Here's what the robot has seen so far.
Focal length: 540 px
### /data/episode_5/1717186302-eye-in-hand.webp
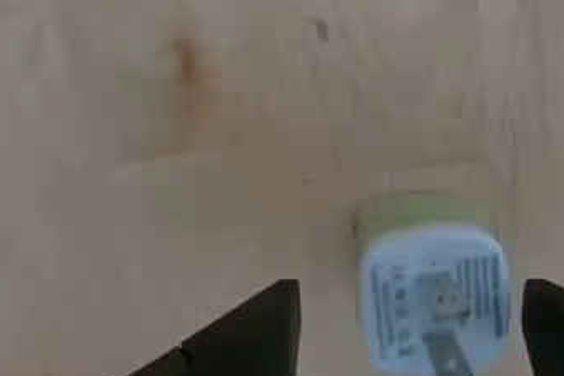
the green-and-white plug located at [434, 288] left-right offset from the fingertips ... 0.5 cm right
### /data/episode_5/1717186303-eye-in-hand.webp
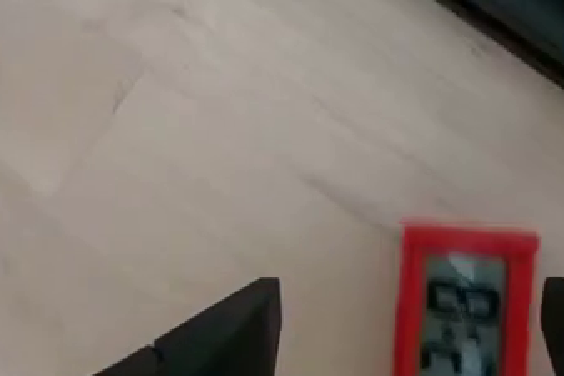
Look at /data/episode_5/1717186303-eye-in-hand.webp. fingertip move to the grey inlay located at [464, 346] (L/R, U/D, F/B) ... 1.6 cm right, then 2.4 cm down, then 2.0 cm forward
